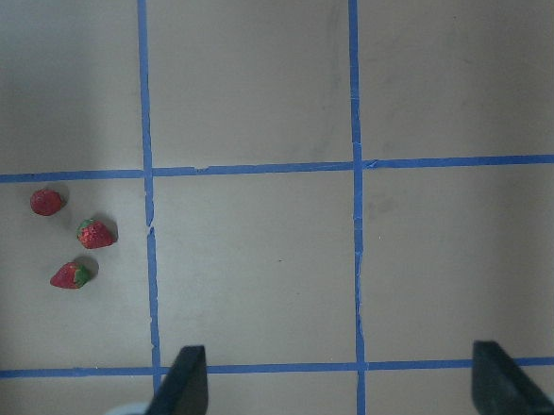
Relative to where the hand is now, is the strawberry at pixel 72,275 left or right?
Left.

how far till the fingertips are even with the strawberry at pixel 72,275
32.0 cm.

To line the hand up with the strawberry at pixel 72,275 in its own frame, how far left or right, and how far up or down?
27.3 cm to the left and 6.4 cm down.

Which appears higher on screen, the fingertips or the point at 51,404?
The fingertips.

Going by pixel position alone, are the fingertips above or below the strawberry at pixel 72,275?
Below.

